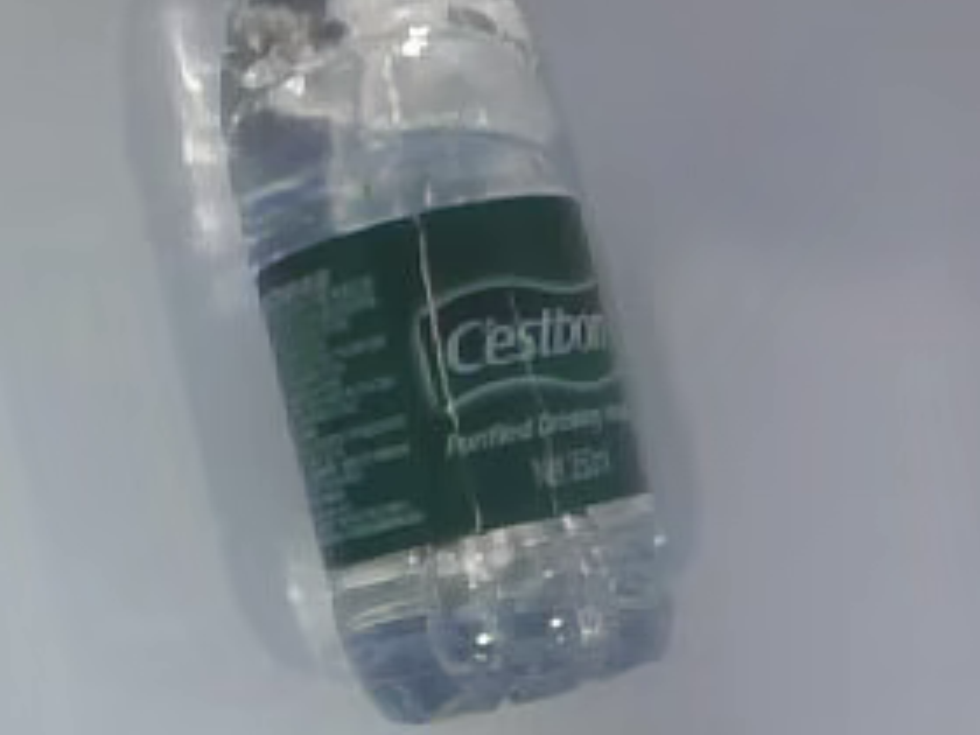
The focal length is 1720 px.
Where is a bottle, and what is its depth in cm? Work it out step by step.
Position in the image: (418, 253)
Edge pixels: (243, 244), (569, 162)
Apparent size = sqrt((569 - 243)**2 + (244 - 162)**2) = 336 px
Actual size ~ 5.8 cm
Depth = focal length * actual size / apparent size = 1720 * 5.8 / 336 = 29.7 cm
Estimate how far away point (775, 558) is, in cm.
34.2
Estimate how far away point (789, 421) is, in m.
0.343
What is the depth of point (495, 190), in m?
0.283
